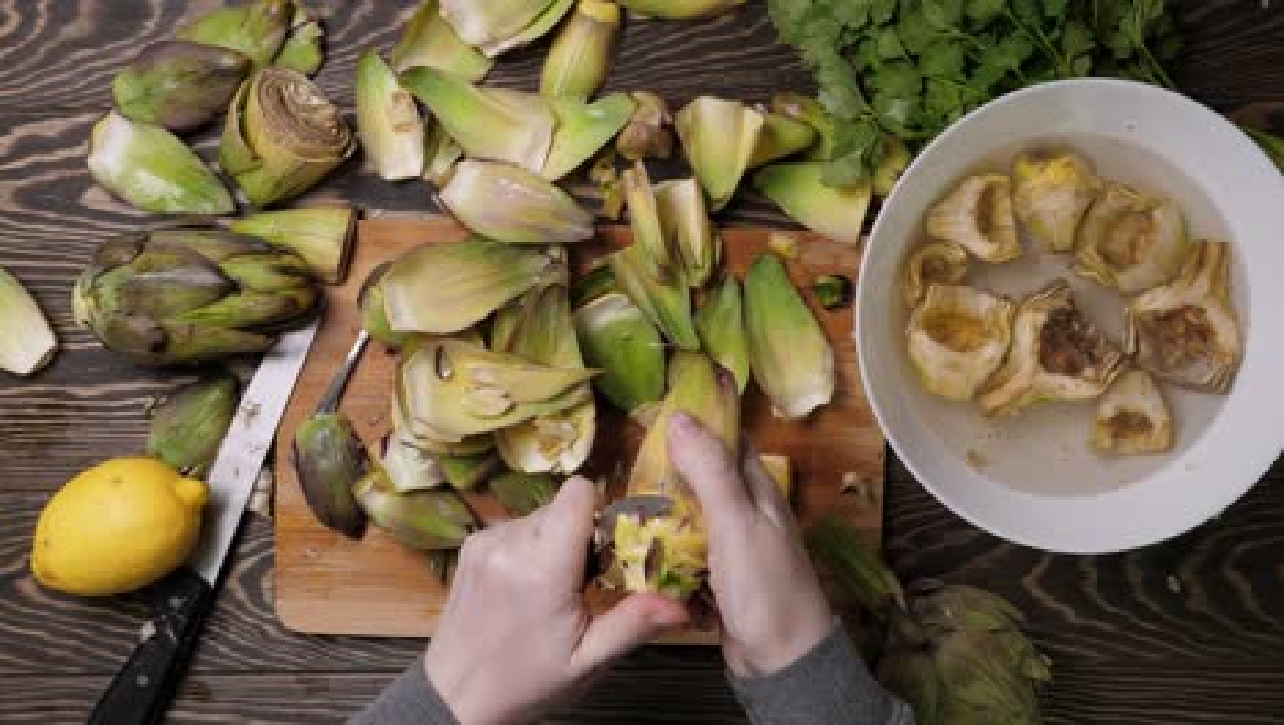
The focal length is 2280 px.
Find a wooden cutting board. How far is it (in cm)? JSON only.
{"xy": [407, 580], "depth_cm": 107.3}
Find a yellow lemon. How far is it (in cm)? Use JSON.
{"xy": [116, 528], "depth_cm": 102.4}
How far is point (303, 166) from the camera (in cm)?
105.8
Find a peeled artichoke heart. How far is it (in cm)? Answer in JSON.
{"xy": [659, 479], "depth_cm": 100.3}
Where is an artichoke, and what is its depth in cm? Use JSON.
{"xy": [193, 295], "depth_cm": 103.8}
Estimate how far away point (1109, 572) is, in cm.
109.4
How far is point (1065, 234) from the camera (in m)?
1.015
